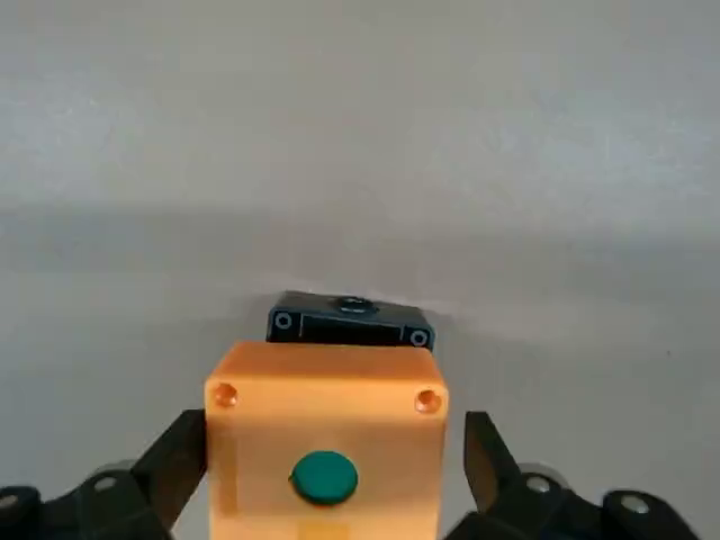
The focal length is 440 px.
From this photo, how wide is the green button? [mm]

around 21mm

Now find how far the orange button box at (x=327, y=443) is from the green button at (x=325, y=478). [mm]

around 11mm

